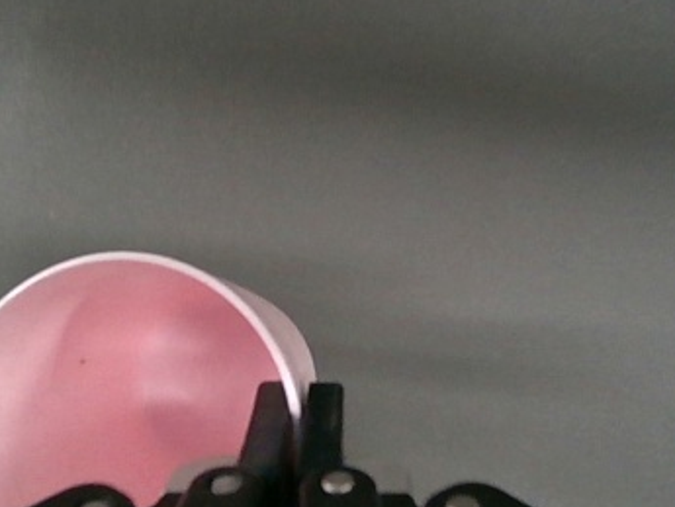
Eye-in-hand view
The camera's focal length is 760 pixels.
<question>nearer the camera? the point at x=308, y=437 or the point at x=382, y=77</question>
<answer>The point at x=308, y=437, I think.</answer>
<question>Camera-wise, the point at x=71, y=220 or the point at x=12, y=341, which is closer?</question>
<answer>The closer one is the point at x=12, y=341.</answer>
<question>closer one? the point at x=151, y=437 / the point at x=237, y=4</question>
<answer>Should be the point at x=151, y=437.</answer>
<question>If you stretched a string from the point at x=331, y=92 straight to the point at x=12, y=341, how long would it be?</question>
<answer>~194 millimetres</answer>
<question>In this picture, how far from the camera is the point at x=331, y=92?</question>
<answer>Somewhere near 325 millimetres.</answer>
